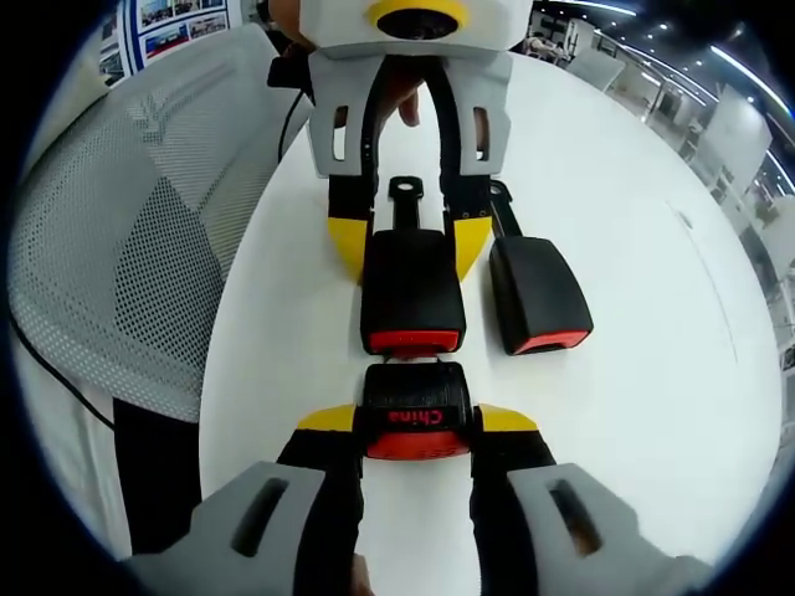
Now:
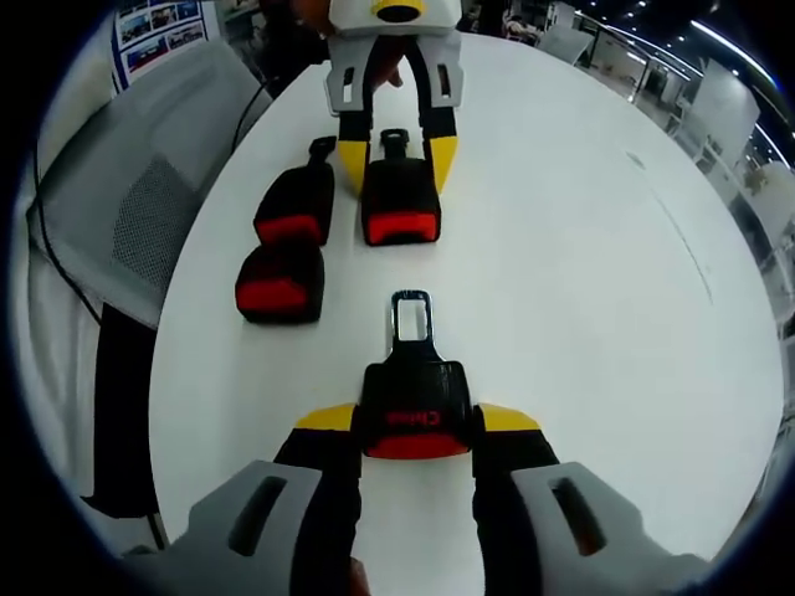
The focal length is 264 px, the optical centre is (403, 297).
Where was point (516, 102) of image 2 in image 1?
[585, 141]
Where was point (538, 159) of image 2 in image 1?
[621, 218]
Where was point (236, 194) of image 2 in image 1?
[291, 222]
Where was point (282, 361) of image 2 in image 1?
[416, 488]
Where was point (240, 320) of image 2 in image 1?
hidden
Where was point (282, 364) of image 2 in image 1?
[416, 491]
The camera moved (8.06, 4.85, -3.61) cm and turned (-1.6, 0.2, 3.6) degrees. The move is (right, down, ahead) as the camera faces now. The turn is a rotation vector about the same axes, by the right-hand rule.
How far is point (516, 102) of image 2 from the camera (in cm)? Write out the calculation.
Same point in image 1: (585, 141)
Lens distortion: too large to triangulate
Estimated depth ≈ 30.3 cm
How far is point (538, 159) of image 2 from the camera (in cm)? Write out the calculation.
Same point in image 1: (621, 218)
Lens distortion: too large to triangulate
Estimated depth ≈ 23.9 cm
